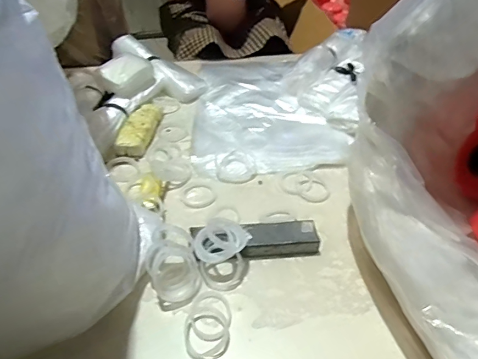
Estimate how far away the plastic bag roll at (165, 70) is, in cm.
101.8
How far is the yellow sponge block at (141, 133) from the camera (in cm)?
85.2
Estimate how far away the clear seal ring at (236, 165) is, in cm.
75.6
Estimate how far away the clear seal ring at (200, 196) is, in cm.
71.0
